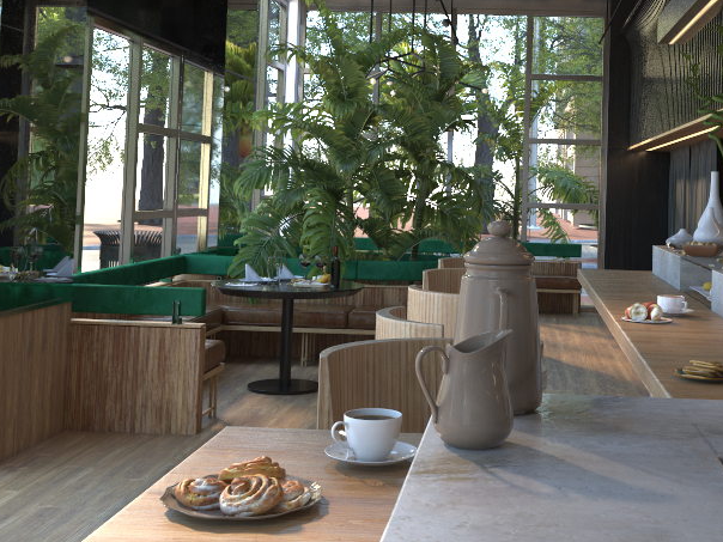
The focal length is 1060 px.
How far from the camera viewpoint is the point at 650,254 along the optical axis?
42.2 ft

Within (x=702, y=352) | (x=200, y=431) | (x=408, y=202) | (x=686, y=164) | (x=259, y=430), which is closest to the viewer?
(x=259, y=430)

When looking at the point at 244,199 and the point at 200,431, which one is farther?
the point at 244,199

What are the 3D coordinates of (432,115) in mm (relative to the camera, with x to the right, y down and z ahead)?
(644, -1417, 9625)

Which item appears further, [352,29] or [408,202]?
[352,29]

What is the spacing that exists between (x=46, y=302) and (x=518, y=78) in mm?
8276

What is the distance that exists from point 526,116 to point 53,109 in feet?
26.3

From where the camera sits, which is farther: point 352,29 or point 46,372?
point 352,29

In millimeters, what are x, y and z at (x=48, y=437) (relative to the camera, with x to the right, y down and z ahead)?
(-1749, 917, 6438)

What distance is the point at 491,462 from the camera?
1.09 m

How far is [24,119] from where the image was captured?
5.81m

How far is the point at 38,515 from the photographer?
16.4 ft

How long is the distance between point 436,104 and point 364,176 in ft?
3.07

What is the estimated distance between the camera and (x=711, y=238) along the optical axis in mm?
4748

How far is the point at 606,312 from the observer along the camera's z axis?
388 cm

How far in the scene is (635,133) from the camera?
12.3 meters

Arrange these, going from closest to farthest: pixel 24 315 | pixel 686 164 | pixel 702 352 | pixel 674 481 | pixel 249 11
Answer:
pixel 674 481, pixel 702 352, pixel 24 315, pixel 249 11, pixel 686 164

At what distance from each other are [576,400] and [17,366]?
5040 millimetres

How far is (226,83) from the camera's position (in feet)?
31.1

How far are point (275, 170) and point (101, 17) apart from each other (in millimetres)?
2356

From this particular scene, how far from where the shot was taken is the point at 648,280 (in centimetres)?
520

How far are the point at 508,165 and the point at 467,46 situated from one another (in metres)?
1.61

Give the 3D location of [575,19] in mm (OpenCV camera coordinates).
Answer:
(2685, -3164, 13010)
